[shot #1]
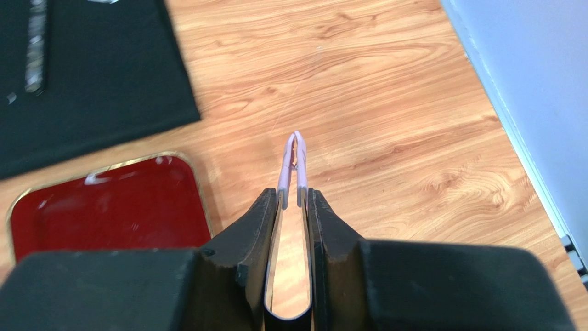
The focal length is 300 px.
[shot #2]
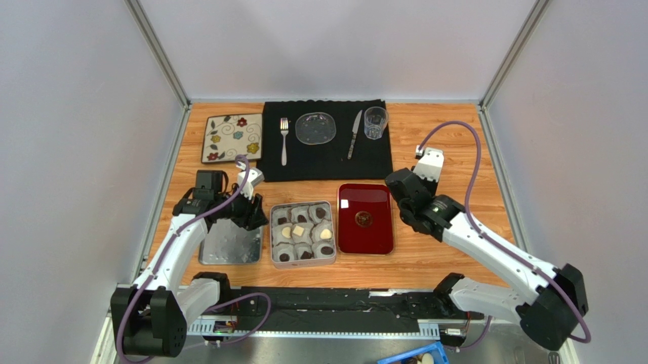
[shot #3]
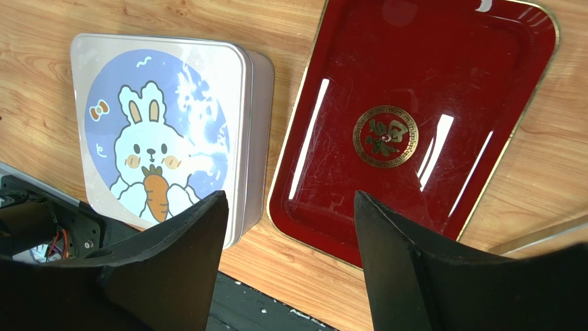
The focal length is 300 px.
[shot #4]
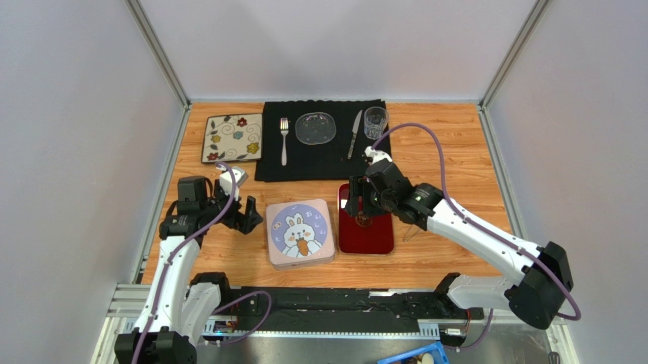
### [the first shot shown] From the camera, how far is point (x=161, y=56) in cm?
32.5 centimeters.

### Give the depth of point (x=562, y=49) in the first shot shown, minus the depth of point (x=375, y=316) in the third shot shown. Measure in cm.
23.2 centimeters.

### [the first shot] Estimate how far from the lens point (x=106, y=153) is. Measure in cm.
30.1 centimeters.

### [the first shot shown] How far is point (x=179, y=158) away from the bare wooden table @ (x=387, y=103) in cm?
24.4 centimeters.

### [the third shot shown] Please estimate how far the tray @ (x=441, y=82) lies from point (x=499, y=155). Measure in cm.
7.1 centimeters.

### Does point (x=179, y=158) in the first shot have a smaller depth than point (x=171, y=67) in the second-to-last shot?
No.

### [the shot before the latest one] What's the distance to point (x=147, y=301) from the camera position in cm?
6.8 centimeters.

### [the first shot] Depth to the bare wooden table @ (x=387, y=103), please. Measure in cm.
35.5 centimeters.

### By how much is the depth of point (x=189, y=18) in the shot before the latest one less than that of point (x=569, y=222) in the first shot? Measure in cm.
6.9 centimeters.

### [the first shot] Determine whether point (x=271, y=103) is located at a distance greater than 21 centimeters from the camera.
Yes.

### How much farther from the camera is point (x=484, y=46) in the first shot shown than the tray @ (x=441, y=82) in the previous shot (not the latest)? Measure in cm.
17.8 centimeters.

